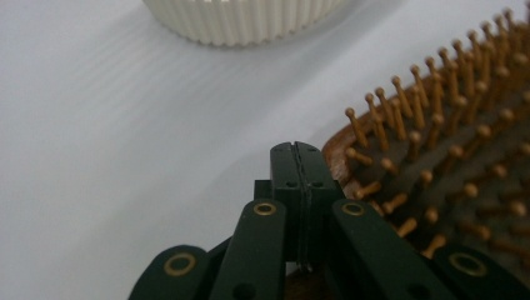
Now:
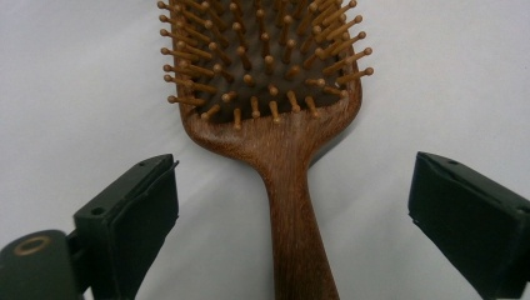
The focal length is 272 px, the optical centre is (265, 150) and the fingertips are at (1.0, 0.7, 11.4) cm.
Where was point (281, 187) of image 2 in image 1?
out of view
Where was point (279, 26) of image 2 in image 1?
[496, 123]
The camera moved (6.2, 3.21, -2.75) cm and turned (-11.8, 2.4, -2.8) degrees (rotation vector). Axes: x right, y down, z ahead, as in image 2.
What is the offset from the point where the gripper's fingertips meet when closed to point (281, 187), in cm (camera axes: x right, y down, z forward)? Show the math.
Same point in image 1: out of view, so can't triangulate
Depth by eye ≈ 11.0 cm
Right of the camera = (x − centre x) × depth / focal length = (281 − 265) × 11.0 / 272 = 0.6 cm
Down from the camera = (y − centre y) × depth / focal length = (187 − 150) × 11.0 / 272 = 1.5 cm
Offset = (right, down, depth) − fingertips = (0.6, 1.5, 11.0) − (1.0, 0.7, 11.4) = (-0.4, 0.8, -0.4) cm
Is that point where the fingertips would close? yes
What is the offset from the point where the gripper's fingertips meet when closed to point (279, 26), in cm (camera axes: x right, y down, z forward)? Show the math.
Same point in image 1: (496, 123)
Lens distortion: small
Without the rotation = (496, 123) rotated by (11.8, -2.4, 2.8) degrees = (488, 78)
Parallax in x = 488 − 279 = 209 px
Pixels from centre = 488 − 265 = 223 px
Depth = (focal length × move right − pixels from centre × move ahead) / parallax = (272 × 6.2 − 223 × (-2.75)) / 209 = (1686.4 − (-613.25)) / 209 = 2299.65 / 209 = 11.0 cm
Right of the camera = (x − centre x) × depth / focal length = (279 − 265) × 11.0 / 272 = 0.6 cm
Down from the camera = (y − centre y) × depth / focal length = (26 − 150) × 11.0 / 272 = -5.0 cm
Offset = (right, down, depth) − fingertips = (0.6, -5.0, 11.0) − (1.0, 0.7, 11.4) = (-0.4, -5.7, -0.4) cm
Is that point where the fingertips would close? no
